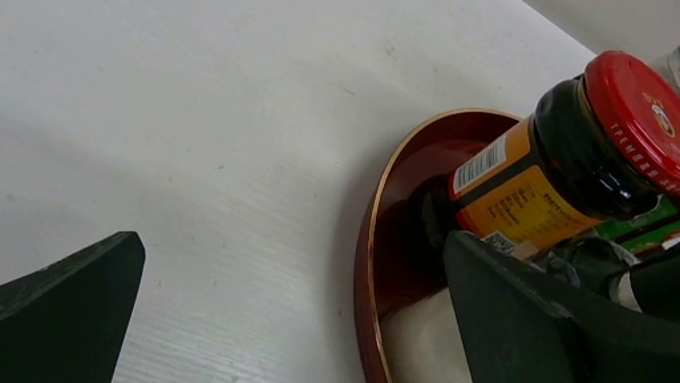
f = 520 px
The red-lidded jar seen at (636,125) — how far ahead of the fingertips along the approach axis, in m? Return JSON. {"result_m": 0.055}
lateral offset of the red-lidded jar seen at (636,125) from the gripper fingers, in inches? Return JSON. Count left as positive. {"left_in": -5.0}
